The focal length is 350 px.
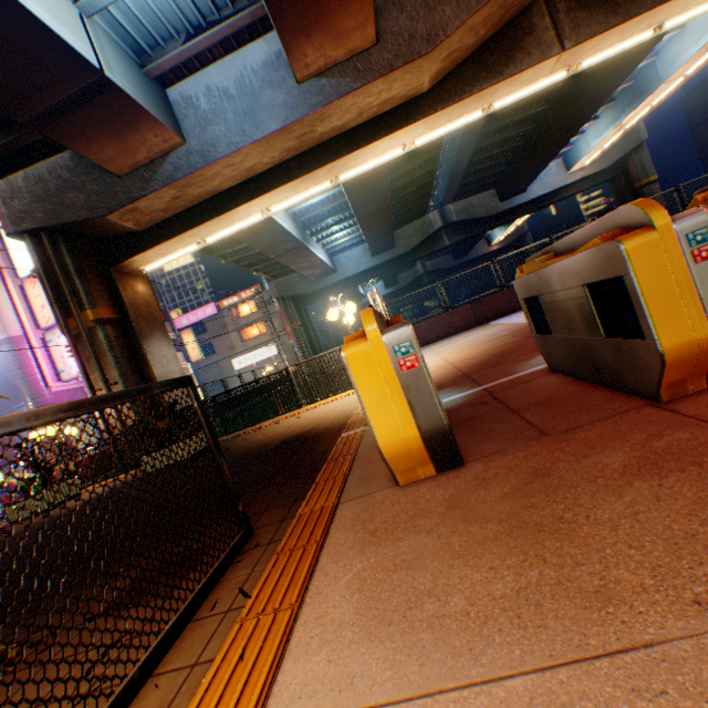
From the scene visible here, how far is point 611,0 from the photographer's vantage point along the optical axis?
29.6ft

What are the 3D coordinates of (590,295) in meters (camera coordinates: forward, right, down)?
(2.57, 1.71, -0.42)

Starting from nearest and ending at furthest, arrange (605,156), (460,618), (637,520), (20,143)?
(460,618), (637,520), (20,143), (605,156)

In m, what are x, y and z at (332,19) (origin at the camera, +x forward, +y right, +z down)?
(7.52, -0.46, -7.11)

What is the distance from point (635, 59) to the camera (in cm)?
1423

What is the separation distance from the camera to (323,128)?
31.5 ft

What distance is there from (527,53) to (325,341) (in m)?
47.6

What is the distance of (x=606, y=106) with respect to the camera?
21234mm

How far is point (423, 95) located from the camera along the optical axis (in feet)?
32.1

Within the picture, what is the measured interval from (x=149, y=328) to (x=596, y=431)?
13.1 m

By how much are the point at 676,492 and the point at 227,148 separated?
35.3 ft

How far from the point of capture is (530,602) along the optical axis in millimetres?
1202

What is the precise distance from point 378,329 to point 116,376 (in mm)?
11339

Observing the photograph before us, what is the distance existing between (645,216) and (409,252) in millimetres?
30181

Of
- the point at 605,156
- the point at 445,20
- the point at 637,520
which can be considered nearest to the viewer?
the point at 637,520

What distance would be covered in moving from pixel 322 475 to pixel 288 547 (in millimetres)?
1112

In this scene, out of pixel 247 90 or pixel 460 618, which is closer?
pixel 460 618

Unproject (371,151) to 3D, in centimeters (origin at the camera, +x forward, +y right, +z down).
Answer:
(1044, 51, -599)

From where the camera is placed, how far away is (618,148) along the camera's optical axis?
90.0 ft

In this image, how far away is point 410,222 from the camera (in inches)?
1178

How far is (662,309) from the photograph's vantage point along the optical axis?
2.03m

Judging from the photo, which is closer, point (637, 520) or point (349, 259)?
point (637, 520)

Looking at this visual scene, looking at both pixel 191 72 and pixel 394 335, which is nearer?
pixel 394 335
